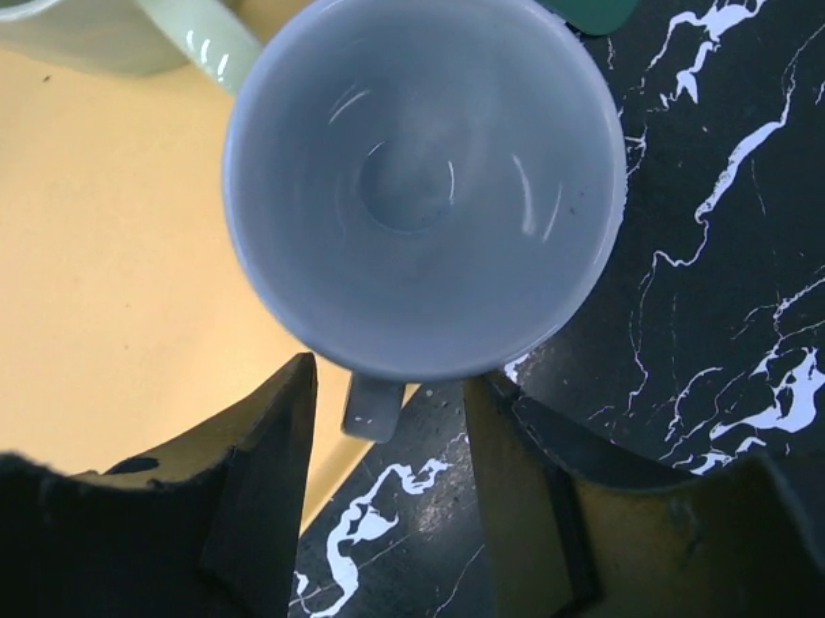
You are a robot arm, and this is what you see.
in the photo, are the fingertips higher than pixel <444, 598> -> Yes.
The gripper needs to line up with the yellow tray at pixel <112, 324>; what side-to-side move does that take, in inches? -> Roughly 4.4 inches to the left.
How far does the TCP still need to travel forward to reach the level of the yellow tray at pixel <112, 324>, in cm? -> About 4.7 centimeters along the axis.
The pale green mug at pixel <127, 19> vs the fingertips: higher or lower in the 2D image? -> In the 2D image, the pale green mug at pixel <127, 19> appears higher than the fingertips.
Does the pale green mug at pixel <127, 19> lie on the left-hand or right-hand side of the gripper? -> My answer: left.
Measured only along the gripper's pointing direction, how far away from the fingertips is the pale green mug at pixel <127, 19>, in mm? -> I'd say 44 millimeters.
